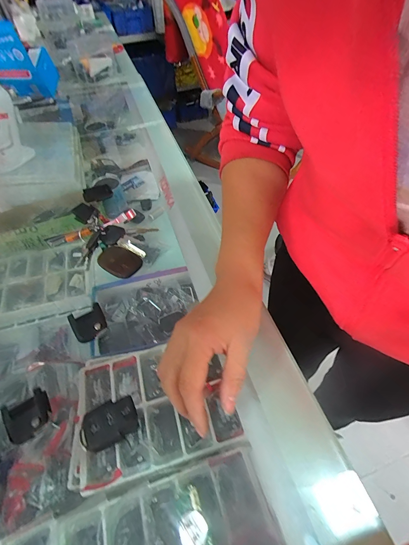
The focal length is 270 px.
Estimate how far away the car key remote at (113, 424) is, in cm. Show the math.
Opposite edges: (80, 438), (137, 411)
Physical span ~ 5.2 cm
Span in pixels = sqrt((137 - 80)**2 + (438 - 411)**2) = 63 px
Depth = focal length * physical span / span in pixels = 270 * 5.2 / 63 = 22.3 cm
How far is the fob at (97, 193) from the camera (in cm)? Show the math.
Opposite edges: (82, 196), (112, 191)
Physical span ~ 4.9 cm
Span in pixels = sqrt((112 - 82)**2 + (196 - 191)**2) = 30 px
Depth = focal length * physical span / span in pixels = 270 * 4.9 / 30 = 44.1 cm
